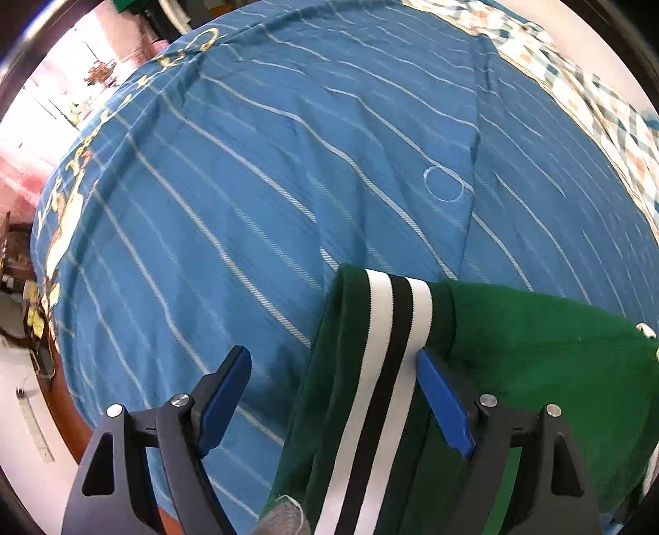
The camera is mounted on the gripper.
what depth is the blue striped bedspread at [268, 185] at
[centimeters]

Depth: 17.3 cm.

The surface at [517, 250] is how far from the surface at [202, 164] (centimeters)?

Around 27.3 cm.

